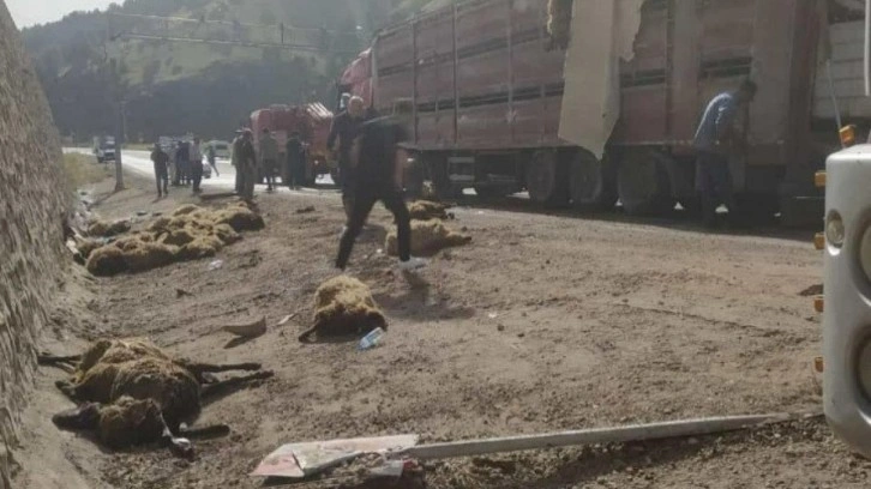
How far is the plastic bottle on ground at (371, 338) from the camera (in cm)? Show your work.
Edge pixels: (358, 348), (385, 331)
Actual size ≈ 22.5 cm
Apparent size = √((385 − 358)² + (348 − 331)²) = 32 px
Focal length ≈ 1090 px
Distance = focal length × actual size / apparent size = 1090 × 22.5 / 32 = 766.4 cm
